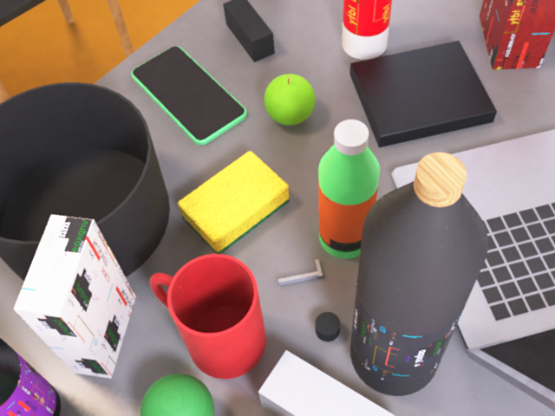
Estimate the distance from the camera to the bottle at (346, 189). 62.2 centimetres
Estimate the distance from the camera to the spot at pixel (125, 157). 81.6 centimetres
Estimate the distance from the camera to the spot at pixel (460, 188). 40.5 centimetres
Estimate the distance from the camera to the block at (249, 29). 87.6 centimetres
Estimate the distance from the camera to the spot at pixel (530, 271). 69.8 centimetres
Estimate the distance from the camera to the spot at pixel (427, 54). 85.5 centimetres
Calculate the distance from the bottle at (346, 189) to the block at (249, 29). 34.7 centimetres
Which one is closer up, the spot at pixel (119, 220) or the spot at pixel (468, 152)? the spot at pixel (119, 220)
